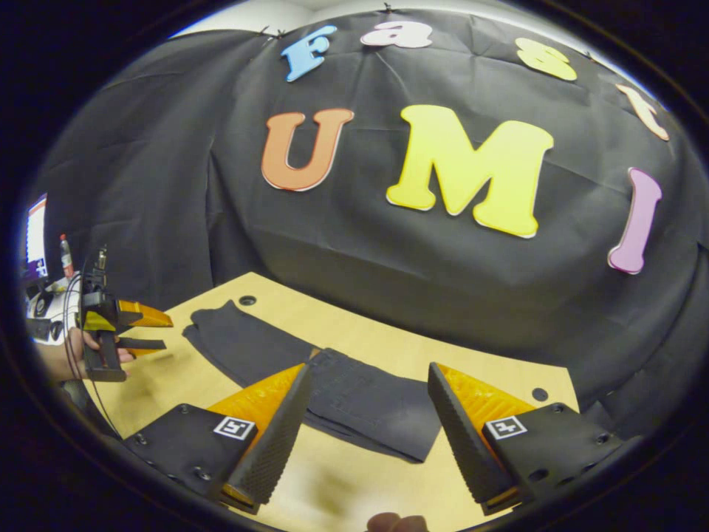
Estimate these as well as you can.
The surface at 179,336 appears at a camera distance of 0.445 m.
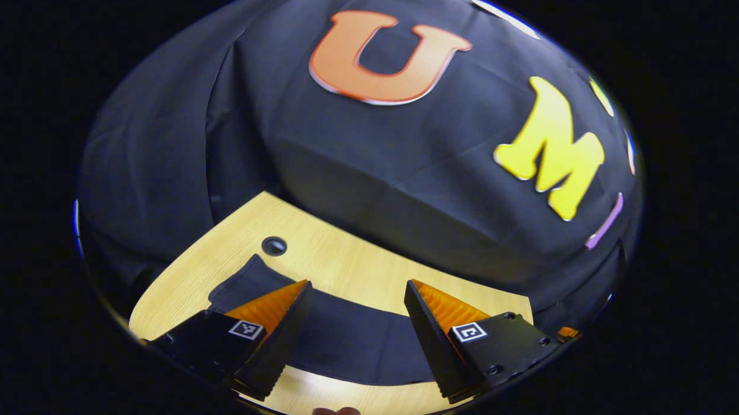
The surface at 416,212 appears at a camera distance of 0.412 m.
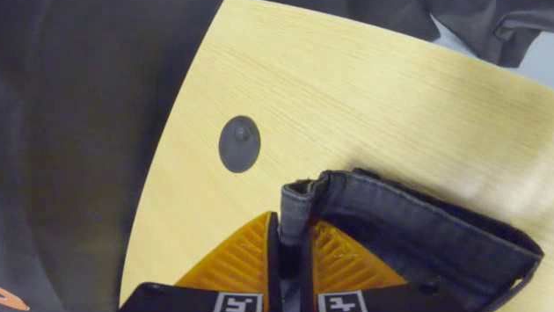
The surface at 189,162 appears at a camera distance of 0.318 m.
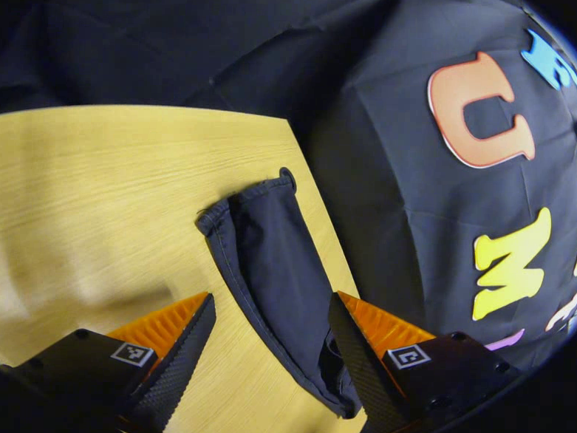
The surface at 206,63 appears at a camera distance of 0.443 m.
